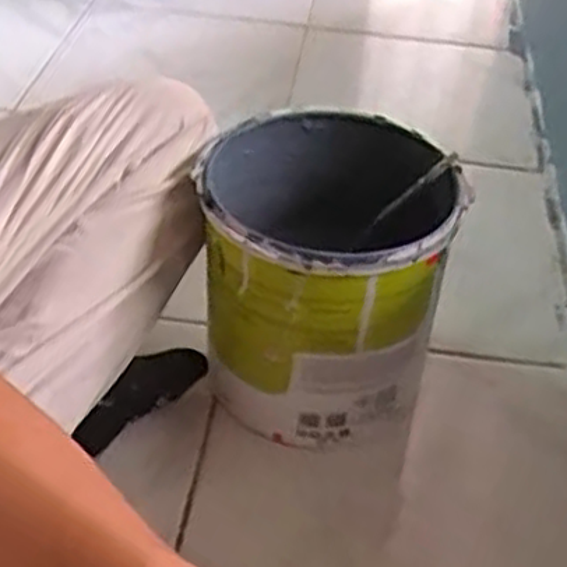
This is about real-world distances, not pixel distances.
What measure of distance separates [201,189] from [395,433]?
9.23 inches

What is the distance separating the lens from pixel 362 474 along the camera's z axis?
647mm

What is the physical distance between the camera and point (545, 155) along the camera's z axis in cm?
99.1

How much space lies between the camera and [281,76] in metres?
1.165

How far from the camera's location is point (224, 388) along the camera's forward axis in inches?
26.21

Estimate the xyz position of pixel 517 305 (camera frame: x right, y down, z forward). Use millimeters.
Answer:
(216, 20, 794)

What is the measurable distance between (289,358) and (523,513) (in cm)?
20.4

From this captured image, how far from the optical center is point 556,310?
794mm

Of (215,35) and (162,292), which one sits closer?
(162,292)

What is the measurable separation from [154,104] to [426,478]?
339mm

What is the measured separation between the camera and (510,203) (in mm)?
935

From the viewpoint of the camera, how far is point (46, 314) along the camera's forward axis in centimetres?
54.8

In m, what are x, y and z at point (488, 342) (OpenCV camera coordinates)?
(0.178, 0.052, 0.751)

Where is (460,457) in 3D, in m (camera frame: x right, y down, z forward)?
(0.133, 0.130, 0.648)

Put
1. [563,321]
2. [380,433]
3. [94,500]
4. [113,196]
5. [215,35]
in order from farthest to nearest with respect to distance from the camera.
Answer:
[215,35] → [563,321] → [380,433] → [113,196] → [94,500]

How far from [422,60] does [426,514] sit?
749mm

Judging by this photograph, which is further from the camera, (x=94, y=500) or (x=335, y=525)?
(x=335, y=525)

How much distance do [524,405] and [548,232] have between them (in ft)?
0.828

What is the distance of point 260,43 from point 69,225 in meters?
0.704

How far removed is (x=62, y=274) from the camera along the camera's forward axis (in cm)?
56.0

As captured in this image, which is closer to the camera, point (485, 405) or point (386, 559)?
point (386, 559)

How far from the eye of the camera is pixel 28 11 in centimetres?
122.6

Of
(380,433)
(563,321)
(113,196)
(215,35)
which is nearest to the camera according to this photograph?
(113,196)
